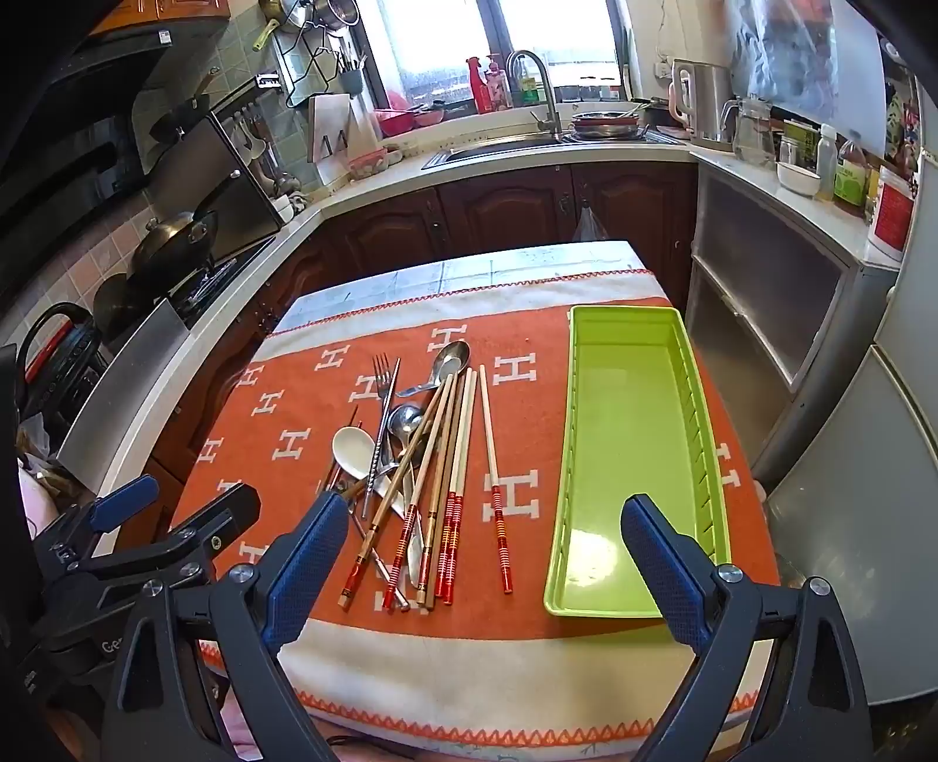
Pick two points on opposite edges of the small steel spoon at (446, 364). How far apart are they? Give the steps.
True span: about 8.1 cm
Endpoints: (418, 393), (467, 344)
Apparent span = sqrt((467 - 418)^2 + (393 - 344)^2) = 69 px
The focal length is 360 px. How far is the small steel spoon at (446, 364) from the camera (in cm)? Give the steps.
Distance = focal length * true span / apparent span = 360 * 8.1 / 69 = 42.3 cm
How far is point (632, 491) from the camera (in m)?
0.265
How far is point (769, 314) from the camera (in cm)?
58.1
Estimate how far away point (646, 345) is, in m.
0.369
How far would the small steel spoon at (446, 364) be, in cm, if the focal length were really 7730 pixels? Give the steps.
Distance = focal length * true span / apparent span = 7730 * 8.1 / 69 = 907.4 cm
